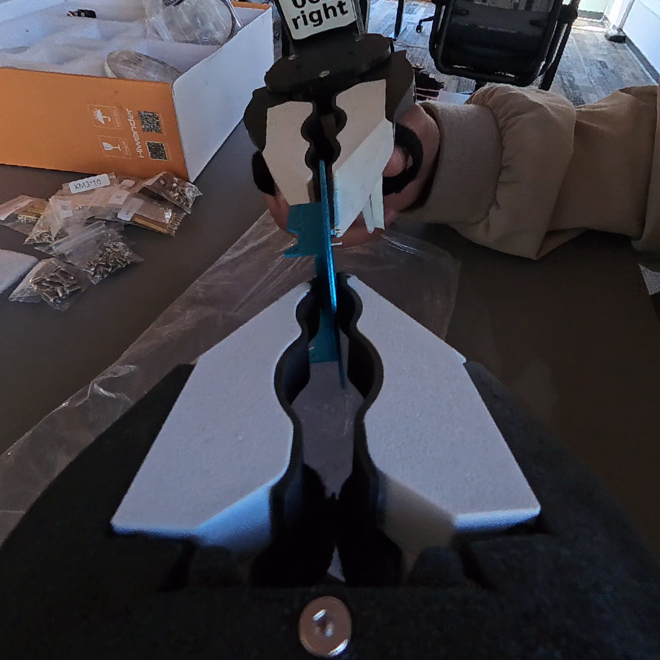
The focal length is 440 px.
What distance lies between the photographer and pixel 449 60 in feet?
6.58

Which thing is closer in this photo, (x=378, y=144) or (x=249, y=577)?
(x=249, y=577)

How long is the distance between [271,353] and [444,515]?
0.162 feet

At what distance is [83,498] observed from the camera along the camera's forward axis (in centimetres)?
6.8

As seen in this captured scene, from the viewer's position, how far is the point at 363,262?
1.111ft

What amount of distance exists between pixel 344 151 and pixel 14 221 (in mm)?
305

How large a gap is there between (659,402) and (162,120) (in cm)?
40.8

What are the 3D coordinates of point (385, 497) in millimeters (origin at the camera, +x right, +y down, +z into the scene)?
(9, 27, 70)

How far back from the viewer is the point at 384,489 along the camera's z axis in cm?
7.0

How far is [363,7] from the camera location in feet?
7.46

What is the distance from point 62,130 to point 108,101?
5.8cm

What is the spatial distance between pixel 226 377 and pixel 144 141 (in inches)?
14.00

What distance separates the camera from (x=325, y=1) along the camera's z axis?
23.7 cm

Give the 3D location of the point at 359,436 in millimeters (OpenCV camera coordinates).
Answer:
(5, 19, 79)

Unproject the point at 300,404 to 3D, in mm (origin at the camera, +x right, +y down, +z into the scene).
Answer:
(-17, 42, 247)

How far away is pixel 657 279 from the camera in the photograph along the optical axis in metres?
0.39

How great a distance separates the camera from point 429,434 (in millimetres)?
79

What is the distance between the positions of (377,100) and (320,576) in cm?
21.3

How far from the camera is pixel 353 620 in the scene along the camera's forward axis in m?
0.05
